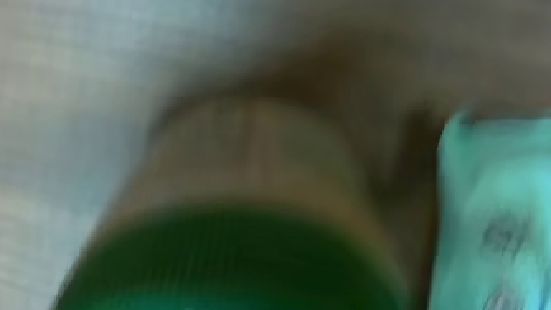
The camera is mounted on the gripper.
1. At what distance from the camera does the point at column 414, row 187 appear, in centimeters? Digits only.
15.5
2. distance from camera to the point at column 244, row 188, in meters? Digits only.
0.087
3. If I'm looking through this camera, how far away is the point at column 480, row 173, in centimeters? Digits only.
14.5
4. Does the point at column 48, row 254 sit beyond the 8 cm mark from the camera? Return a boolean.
true
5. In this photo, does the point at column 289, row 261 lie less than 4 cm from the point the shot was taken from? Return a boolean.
false
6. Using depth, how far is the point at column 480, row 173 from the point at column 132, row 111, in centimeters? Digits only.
9.5
